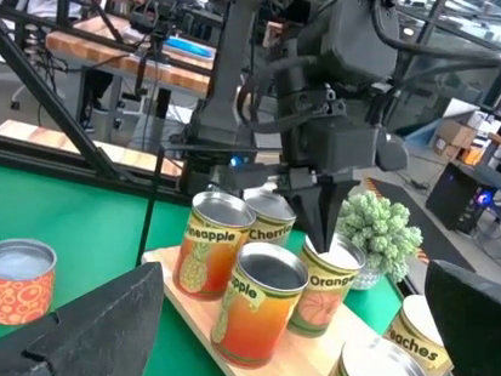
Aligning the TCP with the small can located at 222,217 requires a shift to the left.
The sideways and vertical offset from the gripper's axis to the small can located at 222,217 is 2.2 in left and 3.4 in down.
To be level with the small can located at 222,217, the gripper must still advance 11.0 in.
